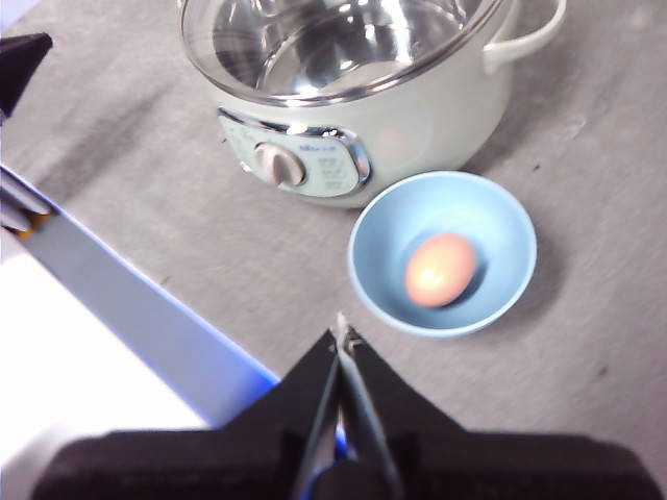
Q: Teleop here, how wide is the brown egg located at (441, 268) so I can set the jaws?
A: 5.6 centimetres
Q: Based on this photo, what's the distance between the brown egg located at (441, 268) and the lid located at (278, 52)?
A: 24.3 centimetres
Q: What is the depth value of the lid located at (278, 52)?
A: 41.6 centimetres
